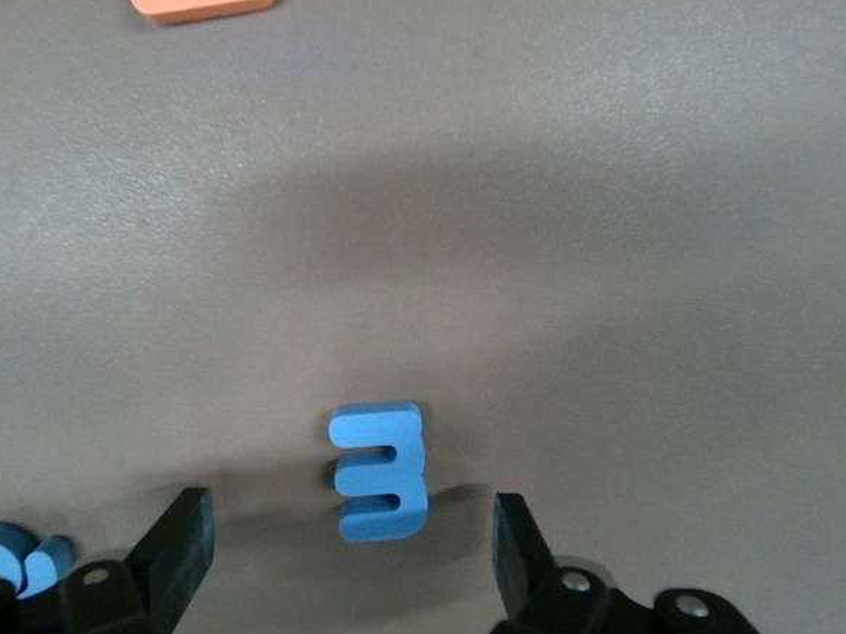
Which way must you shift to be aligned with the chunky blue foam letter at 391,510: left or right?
Right

